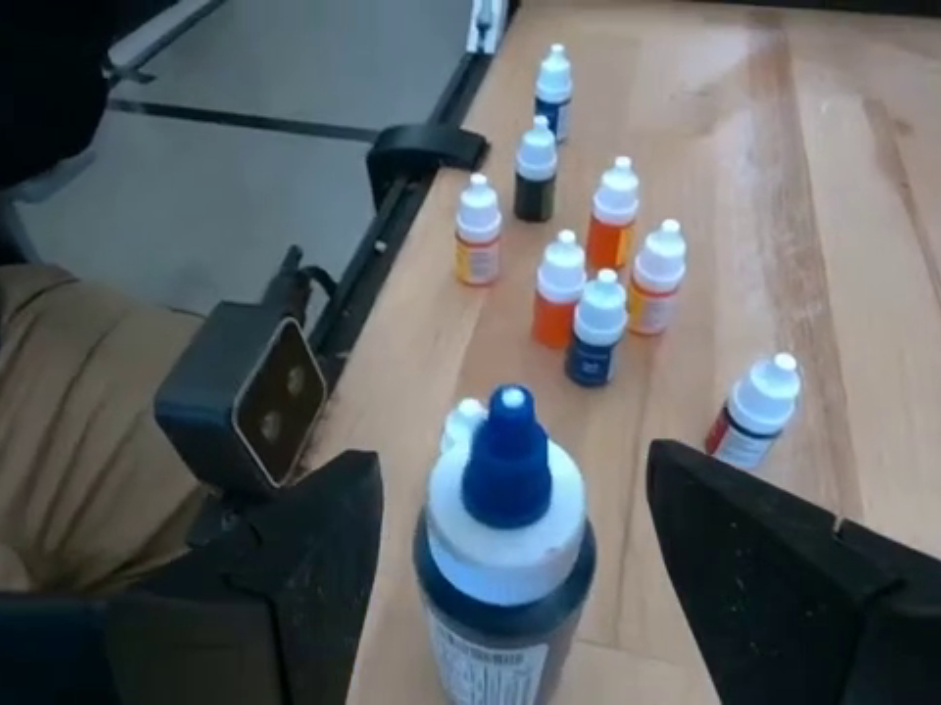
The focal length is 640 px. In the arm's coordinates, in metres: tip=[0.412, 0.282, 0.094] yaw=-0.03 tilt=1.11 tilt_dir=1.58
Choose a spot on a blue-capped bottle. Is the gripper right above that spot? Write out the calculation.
Blue-capped bottle: pixel (504, 539)
Where the gripper would land: (517, 462)
Error right in the picture: about -0.003 m
Error up in the picture: about -0.014 m
Picture right, in the arm's axes = (cos(yaw), sin(yaw)) = (cos(-0.03), sin(-0.03)) = (1.000, -0.030)
Picture up, in the arm's axes = (-sin(yaw), cos(yaw)) = (0.030, 1.000)
Move = error right * picture right + error up * picture up = -0.003 * (1.000, -0.030) + (-0.014) * (0.030, 1.000) = (-0.003, -0.014) m
Target = tip + move = (0.412, 0.282) + (-0.003, -0.014) = (0.409, 0.268) m
Distance to move = sqrt((-0.003)^2 + (-0.014)^2) = 0.014 m
Lined up (within 0.02 m)? 0.014 < 0.02, so yes
